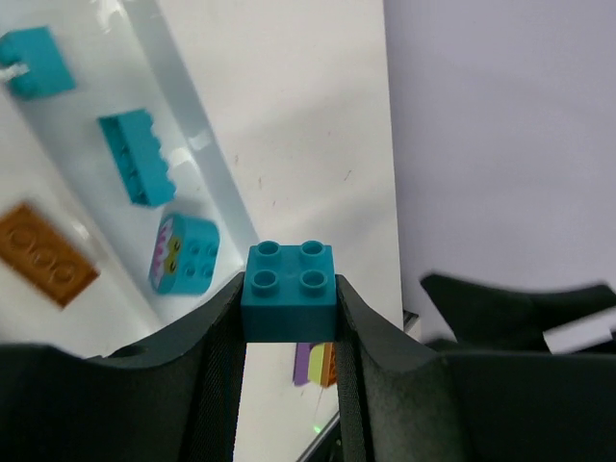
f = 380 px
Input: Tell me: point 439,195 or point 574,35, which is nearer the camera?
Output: point 574,35
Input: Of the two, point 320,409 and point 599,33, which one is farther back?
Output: point 320,409
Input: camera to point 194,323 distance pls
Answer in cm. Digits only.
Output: 9.2
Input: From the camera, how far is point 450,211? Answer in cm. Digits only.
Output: 58.3
